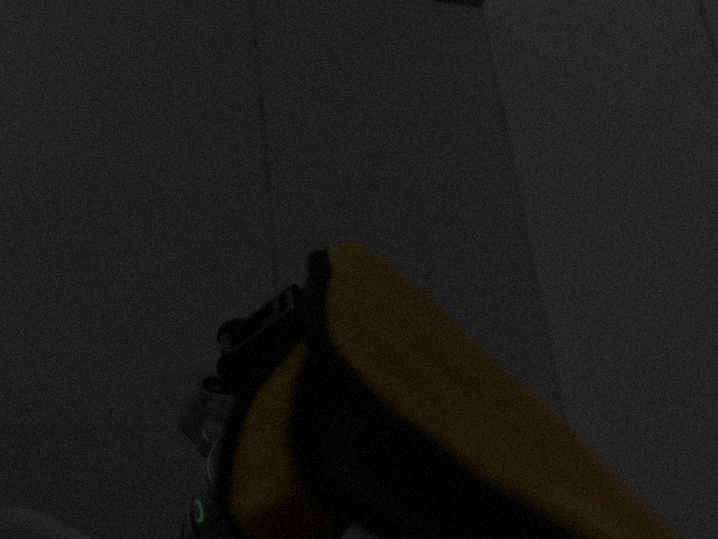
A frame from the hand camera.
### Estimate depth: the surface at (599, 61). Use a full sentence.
The camera is separated from the surface at (599, 61) by 0.910 m.

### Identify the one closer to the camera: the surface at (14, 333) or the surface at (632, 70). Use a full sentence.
Measured from the camera, the closer of the surface at (14, 333) and the surface at (632, 70) is the surface at (14, 333).

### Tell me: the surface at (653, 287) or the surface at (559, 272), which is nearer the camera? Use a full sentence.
Of the surface at (559, 272) and the surface at (653, 287), the one nearer the lens is the surface at (653, 287).

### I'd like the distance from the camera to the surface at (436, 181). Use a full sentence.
Looking through the camera, the surface at (436, 181) is about 0.994 m away.

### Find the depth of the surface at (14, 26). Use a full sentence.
Looking through the camera, the surface at (14, 26) is about 0.811 m away.

